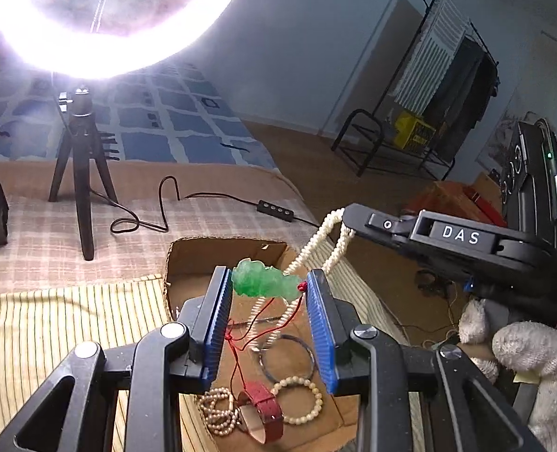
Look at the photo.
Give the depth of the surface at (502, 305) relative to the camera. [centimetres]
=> 12.4 centimeters
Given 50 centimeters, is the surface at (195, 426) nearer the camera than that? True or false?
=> true
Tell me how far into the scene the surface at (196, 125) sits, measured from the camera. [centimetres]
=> 73.7 centimeters
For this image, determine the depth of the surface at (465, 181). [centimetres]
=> 271.3 centimeters
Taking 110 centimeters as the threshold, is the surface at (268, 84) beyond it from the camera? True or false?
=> true
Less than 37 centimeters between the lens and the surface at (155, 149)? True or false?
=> false
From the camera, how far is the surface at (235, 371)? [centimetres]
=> 28.3 centimeters
